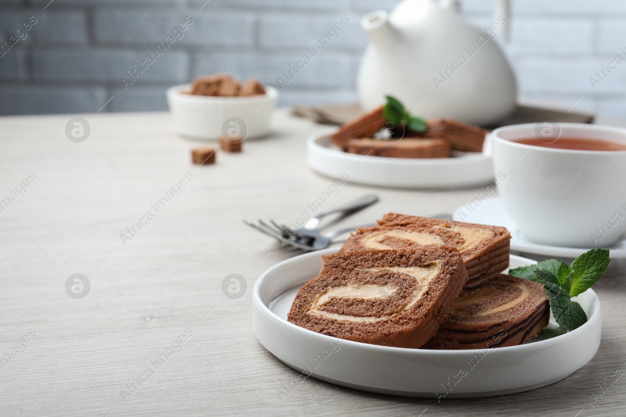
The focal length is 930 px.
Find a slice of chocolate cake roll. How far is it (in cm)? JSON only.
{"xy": [381, 296], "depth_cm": 51.6}
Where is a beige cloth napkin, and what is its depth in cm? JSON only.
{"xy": [511, 119], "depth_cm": 116.8}
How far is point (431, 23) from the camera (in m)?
1.049
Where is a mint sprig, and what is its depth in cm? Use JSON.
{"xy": [566, 282], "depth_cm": 54.5}
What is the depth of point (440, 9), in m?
1.061
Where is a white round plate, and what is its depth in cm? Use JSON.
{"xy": [415, 363], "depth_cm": 47.2}
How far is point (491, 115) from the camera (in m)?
1.093
